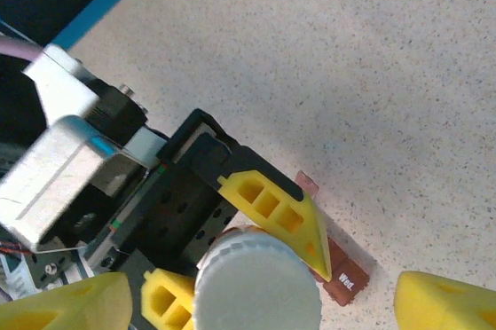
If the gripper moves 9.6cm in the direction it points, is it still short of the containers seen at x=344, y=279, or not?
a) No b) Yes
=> b
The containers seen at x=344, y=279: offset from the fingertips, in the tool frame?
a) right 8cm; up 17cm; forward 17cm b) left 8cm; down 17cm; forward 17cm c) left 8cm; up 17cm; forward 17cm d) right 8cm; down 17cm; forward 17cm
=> d
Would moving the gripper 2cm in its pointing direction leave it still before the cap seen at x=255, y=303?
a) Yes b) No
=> b
